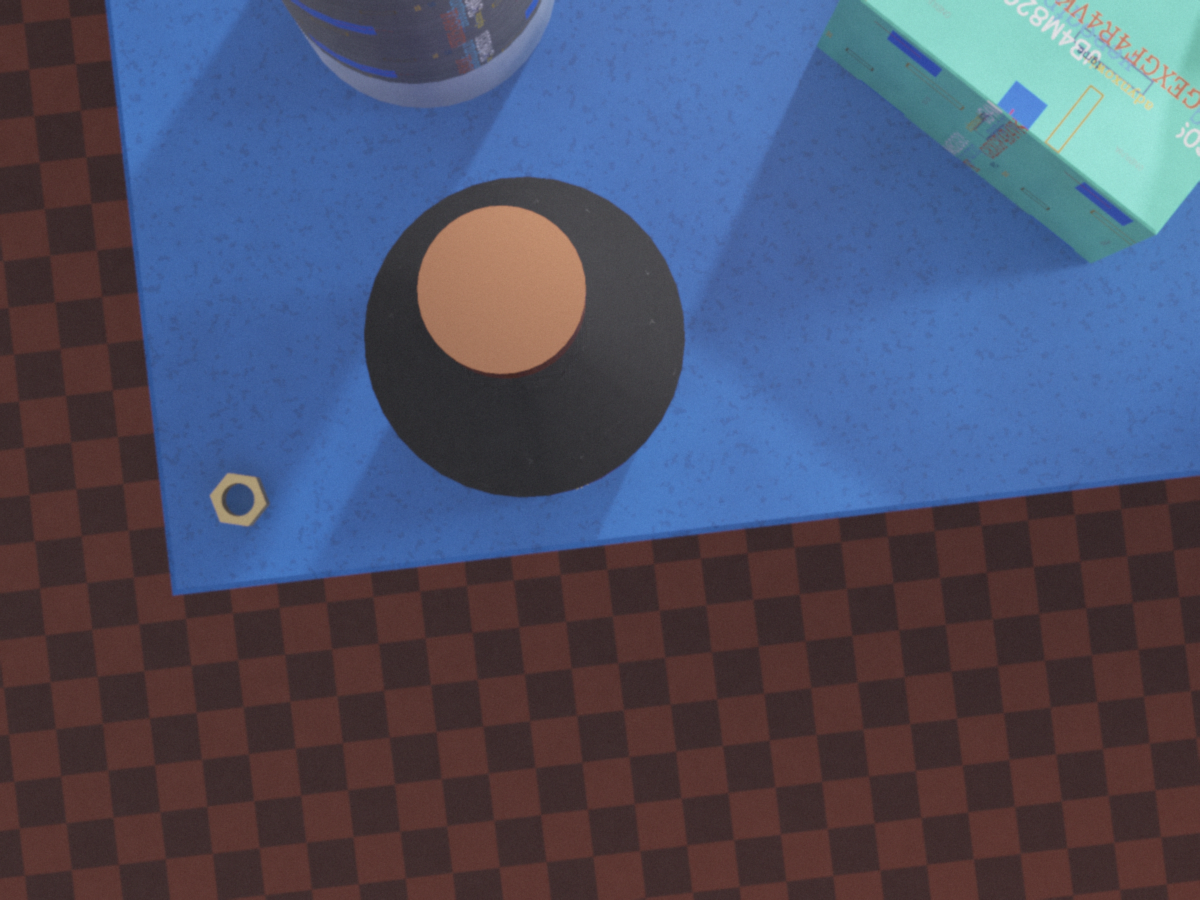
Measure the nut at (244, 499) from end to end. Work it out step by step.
True span ≈ 2.0 cm
Endpoints: (210, 495), (269, 503)
Span in the image = sqrt((269 - 210)^2 + (503 - 495)^2) = 60 px
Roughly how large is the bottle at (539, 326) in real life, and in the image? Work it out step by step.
True span ≈ 7.5 cm
Endpoints: (391, 425), (657, 248)
Span in the image = sqrt((657 - 391)^2 + (425 - 248)^2) = 320 px
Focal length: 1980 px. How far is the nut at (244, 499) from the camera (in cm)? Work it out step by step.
Distance = focal length * true span / span in the image = 1980 * 2.0 / 60 = 66.0 cm
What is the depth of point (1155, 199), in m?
0.578
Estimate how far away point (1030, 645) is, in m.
1.466
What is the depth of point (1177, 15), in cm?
57.9
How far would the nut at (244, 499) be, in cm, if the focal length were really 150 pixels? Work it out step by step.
Distance = focal length * true span / span in the image = 150 * 2.0 / 60 = 5.0 cm
